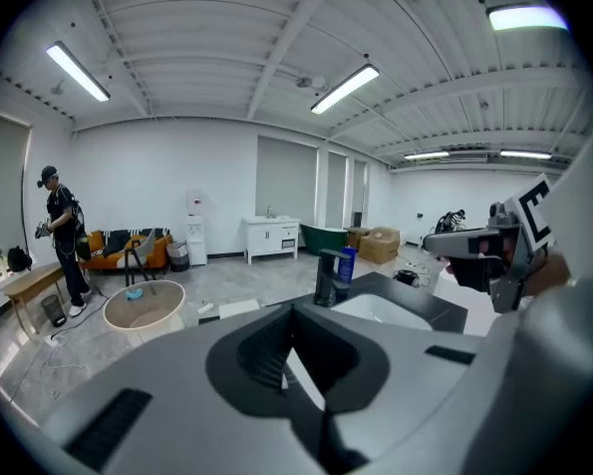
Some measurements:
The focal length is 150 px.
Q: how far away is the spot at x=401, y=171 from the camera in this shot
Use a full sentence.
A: Along the camera's viewing axis, the spot at x=401, y=171 is 4.31 m out.
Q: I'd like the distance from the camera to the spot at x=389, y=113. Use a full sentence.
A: The z-distance from the camera to the spot at x=389, y=113 is 1.89 m.
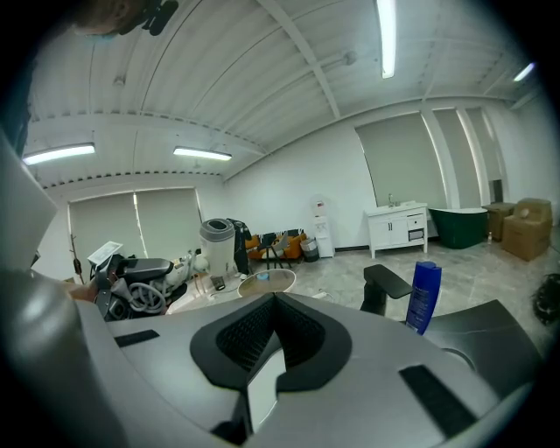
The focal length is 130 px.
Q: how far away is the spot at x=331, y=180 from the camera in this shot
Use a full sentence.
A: Along the camera's viewing axis, the spot at x=331, y=180 is 2.53 m out.
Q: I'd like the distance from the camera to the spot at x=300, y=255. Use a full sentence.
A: The z-distance from the camera to the spot at x=300, y=255 is 2.72 m.
